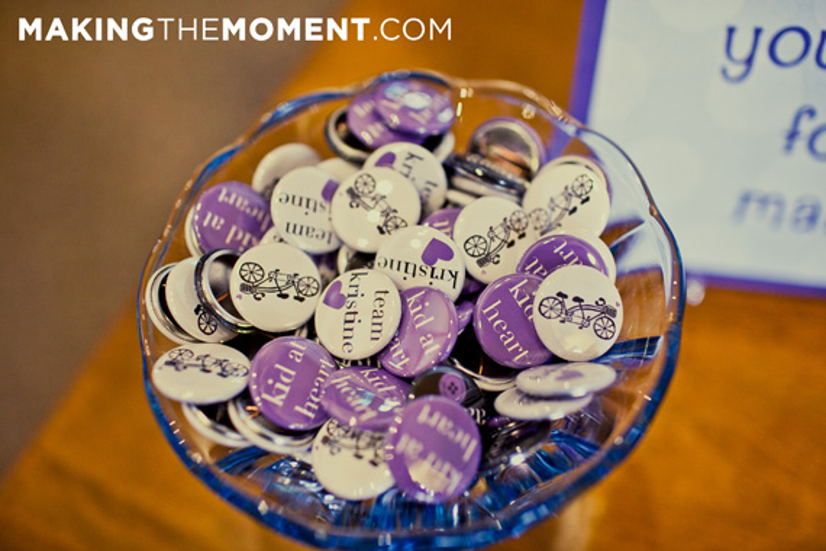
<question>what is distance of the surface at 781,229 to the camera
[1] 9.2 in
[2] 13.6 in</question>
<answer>[2] 13.6 in</answer>
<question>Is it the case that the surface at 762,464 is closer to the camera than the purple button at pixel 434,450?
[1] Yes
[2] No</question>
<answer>[2] No</answer>
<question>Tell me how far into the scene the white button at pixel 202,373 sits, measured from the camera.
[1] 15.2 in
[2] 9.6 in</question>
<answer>[2] 9.6 in</answer>
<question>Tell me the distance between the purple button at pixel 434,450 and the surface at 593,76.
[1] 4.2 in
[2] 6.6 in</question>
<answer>[2] 6.6 in</answer>
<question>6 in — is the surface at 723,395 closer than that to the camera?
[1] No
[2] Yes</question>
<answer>[1] No</answer>
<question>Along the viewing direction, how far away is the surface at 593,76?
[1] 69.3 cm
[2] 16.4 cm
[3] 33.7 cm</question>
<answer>[3] 33.7 cm</answer>
